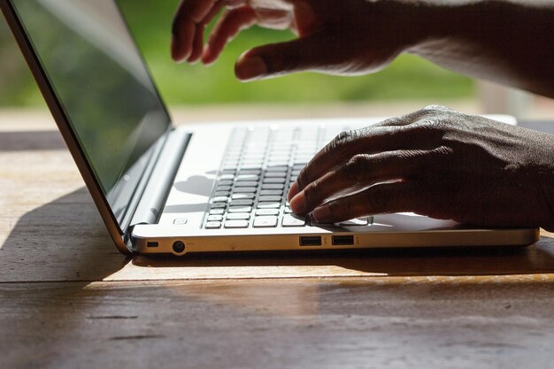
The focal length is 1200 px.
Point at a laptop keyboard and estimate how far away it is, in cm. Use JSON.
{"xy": [264, 178], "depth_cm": 80.4}
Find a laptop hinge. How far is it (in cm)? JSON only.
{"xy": [160, 180], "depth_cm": 80.8}
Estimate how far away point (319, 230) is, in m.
0.711
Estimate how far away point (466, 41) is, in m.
0.870
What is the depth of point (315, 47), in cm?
82.3
